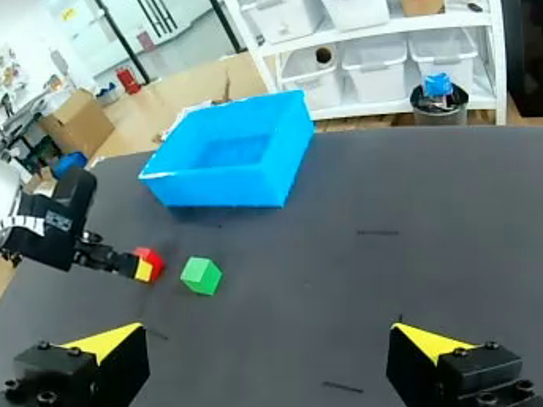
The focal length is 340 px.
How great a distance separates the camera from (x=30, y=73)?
141.79 inches

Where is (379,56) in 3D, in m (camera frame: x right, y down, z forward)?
(0.500, -0.697, 1.412)

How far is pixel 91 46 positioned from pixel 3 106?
5.041 feet

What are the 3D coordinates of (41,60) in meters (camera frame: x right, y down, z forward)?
(-3.340, -2.087, 3.700)

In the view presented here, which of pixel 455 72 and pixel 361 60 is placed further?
pixel 361 60

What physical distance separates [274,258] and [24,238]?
0.27 meters

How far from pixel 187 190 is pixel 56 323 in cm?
31.5

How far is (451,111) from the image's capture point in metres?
1.16

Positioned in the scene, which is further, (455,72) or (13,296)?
(455,72)

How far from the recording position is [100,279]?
0.47 meters

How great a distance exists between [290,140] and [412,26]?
42.78 inches

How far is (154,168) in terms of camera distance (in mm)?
501

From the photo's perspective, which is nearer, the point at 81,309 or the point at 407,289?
the point at 407,289

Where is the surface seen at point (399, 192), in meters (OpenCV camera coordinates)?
(0.143, -0.013, 0.357)

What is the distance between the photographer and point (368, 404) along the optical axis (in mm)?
220

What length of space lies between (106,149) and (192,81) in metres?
1.16

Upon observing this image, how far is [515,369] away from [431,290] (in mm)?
224

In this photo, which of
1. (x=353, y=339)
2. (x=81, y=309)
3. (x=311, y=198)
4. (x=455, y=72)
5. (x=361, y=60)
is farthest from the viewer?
(x=361, y=60)

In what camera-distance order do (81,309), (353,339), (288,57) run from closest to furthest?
(353,339) → (81,309) → (288,57)

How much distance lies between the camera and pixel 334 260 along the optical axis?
1.088ft

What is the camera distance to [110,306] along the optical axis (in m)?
0.42

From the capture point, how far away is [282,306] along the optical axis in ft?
1.05

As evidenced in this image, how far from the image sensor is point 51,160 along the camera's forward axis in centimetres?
331.8
